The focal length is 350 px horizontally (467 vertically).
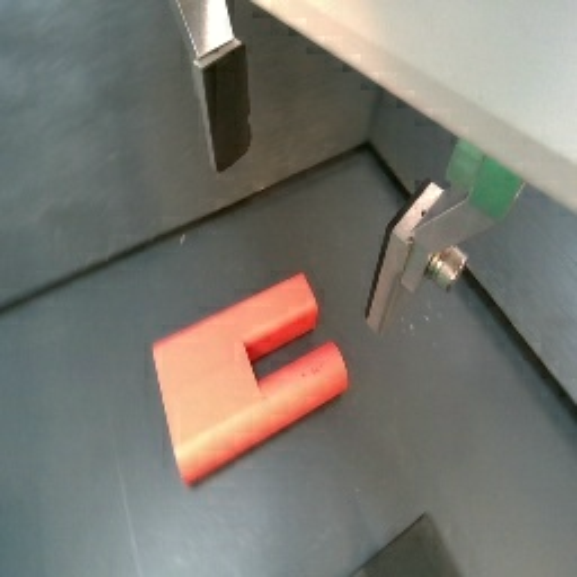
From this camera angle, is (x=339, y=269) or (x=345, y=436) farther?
(x=339, y=269)

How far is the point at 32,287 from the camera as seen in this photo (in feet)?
0.797

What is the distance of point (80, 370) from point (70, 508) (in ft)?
0.208

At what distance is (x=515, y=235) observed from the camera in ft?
0.773

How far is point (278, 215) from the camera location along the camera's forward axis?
11.28 inches

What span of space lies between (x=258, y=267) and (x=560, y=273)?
19.8cm

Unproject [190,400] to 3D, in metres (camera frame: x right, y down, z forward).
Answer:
(-0.050, 0.046, 0.193)

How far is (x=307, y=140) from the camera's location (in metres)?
0.295

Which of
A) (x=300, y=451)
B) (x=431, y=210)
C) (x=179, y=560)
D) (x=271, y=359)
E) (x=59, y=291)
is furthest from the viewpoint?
(x=59, y=291)

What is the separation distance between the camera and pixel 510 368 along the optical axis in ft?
0.751

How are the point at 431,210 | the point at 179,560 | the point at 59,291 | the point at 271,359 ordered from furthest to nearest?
1. the point at 59,291
2. the point at 271,359
3. the point at 179,560
4. the point at 431,210

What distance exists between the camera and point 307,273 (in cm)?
26.1

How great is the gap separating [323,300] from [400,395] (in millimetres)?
70

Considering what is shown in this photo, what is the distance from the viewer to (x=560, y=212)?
8.73 inches

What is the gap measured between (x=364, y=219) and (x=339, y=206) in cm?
2.2

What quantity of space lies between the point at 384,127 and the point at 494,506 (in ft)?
0.748

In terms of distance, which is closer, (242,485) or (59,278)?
(242,485)

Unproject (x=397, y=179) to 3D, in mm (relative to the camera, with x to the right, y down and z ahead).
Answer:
(99, -70, 299)

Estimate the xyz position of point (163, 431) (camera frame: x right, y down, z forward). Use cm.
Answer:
(-7.1, 6.4, 20.9)

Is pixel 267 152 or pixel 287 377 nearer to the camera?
pixel 287 377

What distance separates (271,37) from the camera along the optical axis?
272mm

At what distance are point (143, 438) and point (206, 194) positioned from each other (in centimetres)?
14.0

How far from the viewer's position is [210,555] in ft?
0.595
